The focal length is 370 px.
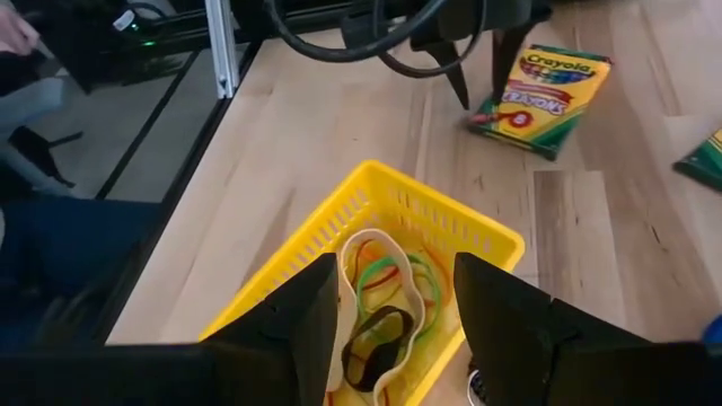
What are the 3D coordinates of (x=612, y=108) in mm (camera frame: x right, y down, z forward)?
(187, -72, 278)

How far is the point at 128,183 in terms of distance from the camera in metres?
1.744

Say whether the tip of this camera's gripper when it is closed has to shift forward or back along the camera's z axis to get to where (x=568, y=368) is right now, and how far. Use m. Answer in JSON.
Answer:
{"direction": "back", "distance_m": 0.053}

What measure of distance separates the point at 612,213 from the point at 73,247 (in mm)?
858

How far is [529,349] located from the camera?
2.62 inches

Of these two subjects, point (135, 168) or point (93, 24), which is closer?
point (93, 24)

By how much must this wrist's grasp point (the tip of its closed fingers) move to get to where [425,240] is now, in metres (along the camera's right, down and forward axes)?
(0.028, 0.006, 0.132)

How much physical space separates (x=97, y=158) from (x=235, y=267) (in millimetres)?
2143

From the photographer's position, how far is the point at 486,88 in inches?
12.77

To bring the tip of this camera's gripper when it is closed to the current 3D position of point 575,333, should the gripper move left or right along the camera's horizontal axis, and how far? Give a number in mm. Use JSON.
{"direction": "right", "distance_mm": 24}

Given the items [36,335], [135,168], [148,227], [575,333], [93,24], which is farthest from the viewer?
[135,168]

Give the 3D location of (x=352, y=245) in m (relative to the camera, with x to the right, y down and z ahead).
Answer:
(-0.010, 0.028, 0.244)

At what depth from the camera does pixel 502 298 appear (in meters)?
0.076

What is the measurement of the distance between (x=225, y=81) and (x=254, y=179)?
0.162 m

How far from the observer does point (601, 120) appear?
275 millimetres

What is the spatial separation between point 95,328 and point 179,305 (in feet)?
0.244

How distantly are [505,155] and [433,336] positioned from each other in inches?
5.87

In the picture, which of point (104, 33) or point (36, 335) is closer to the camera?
point (36, 335)

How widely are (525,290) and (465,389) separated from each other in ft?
0.504

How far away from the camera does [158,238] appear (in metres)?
0.331

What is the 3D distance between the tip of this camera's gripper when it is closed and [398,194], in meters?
0.126

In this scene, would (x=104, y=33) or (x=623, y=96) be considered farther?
(x=104, y=33)

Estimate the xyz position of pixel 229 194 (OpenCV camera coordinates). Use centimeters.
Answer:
(-12.7, -0.8, 33.7)

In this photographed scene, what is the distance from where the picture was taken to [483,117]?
0.301 meters

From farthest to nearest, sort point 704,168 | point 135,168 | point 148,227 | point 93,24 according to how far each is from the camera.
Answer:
point 135,168 > point 93,24 > point 148,227 > point 704,168

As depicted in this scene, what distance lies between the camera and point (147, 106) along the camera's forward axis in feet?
6.869

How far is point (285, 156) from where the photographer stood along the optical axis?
34.5 centimetres
